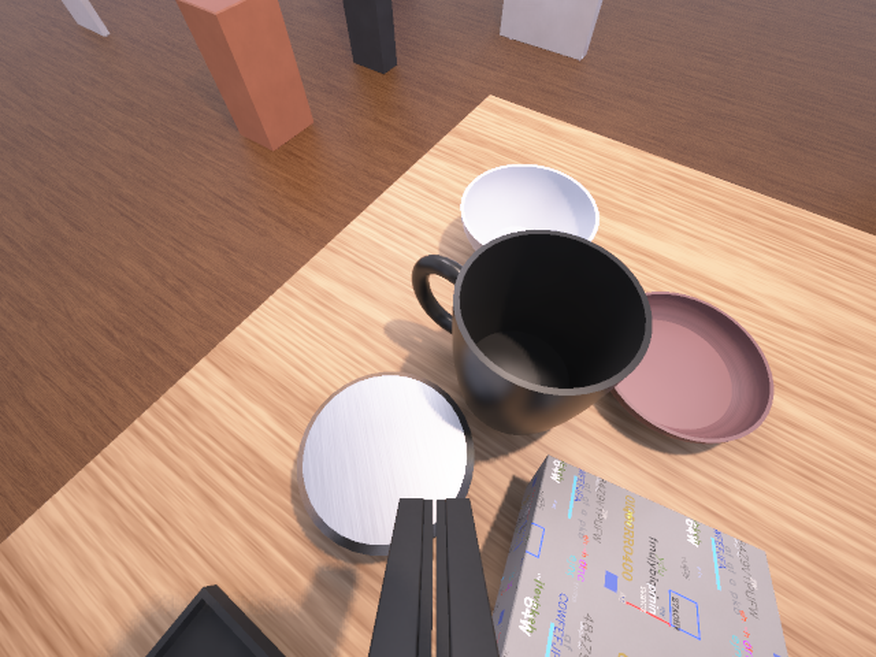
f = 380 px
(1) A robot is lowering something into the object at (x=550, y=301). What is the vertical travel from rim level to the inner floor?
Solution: about 83 mm
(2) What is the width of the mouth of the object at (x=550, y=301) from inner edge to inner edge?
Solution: about 77 mm
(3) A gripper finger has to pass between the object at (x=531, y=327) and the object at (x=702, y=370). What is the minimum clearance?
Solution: about 9 mm
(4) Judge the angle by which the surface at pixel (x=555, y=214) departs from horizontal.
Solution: about 55°
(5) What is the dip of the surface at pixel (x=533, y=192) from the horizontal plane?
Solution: about 63°
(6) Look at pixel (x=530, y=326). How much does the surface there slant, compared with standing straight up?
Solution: about 10°
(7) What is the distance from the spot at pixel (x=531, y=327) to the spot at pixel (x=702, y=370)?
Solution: about 106 mm
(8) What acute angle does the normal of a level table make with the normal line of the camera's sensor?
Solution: about 30°
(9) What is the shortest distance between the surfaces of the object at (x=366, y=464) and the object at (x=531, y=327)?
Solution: about 7 mm
